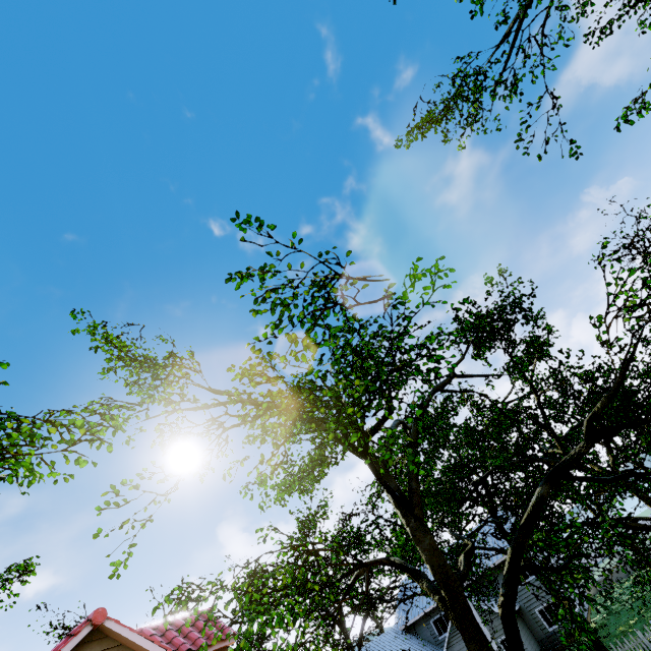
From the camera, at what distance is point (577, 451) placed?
533 centimetres

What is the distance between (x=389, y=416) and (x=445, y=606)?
11.2ft

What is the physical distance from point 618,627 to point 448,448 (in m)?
17.6

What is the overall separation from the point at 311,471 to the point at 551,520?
8476 mm

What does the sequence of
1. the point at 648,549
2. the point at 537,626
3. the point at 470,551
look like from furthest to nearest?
the point at 537,626
the point at 648,549
the point at 470,551

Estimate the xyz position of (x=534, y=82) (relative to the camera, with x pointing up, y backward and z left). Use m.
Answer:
(12.15, -16.30, -10.47)

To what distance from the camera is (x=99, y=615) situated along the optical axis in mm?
7980

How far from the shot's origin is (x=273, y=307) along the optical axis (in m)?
4.85

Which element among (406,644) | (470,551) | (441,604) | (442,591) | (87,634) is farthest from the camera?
(406,644)

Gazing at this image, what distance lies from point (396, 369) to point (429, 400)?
3553 millimetres

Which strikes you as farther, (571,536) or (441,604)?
(571,536)

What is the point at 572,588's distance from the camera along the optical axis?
244 inches

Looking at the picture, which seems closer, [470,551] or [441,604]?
[441,604]

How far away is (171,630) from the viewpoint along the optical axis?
988cm

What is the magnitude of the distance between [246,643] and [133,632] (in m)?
5.75

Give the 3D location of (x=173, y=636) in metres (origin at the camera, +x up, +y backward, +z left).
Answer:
(-9.16, -9.59, 4.48)

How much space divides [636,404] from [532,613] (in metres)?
27.0

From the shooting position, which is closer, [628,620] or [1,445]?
[1,445]

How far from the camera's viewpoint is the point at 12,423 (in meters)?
8.43

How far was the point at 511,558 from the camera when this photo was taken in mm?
5305

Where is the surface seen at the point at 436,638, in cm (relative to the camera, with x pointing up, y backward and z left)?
(-2877, -2994, -1024)

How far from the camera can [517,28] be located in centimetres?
1764

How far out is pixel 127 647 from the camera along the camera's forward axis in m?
8.17
